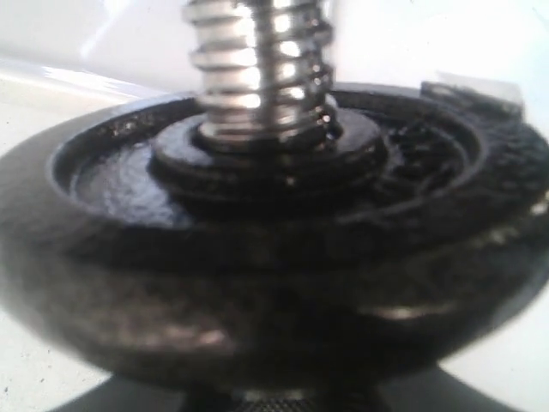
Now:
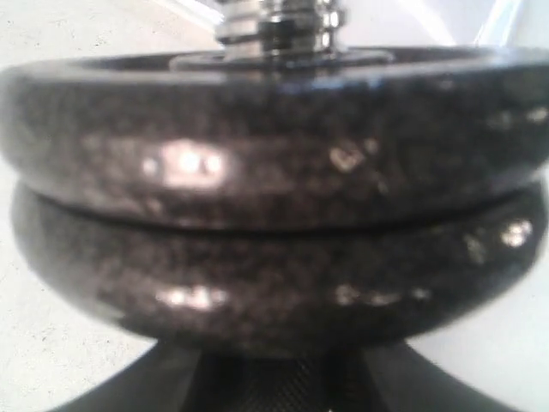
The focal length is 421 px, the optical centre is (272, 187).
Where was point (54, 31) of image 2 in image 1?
out of view
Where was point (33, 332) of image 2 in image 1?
out of view
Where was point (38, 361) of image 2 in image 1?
out of view
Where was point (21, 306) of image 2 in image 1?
out of view
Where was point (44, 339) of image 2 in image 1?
out of view
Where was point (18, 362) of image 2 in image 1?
out of view
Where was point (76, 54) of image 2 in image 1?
out of view
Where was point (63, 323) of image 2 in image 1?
out of view
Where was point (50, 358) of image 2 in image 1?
out of view
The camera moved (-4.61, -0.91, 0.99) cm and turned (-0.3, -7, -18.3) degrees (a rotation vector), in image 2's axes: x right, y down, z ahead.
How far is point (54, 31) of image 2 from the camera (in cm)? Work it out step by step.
In image 1: out of view, so can't triangulate
Depth by eye ≈ 25.9 cm
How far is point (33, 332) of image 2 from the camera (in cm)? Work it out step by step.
In image 1: out of view, so can't triangulate
Depth by eye ≈ 20.2 cm
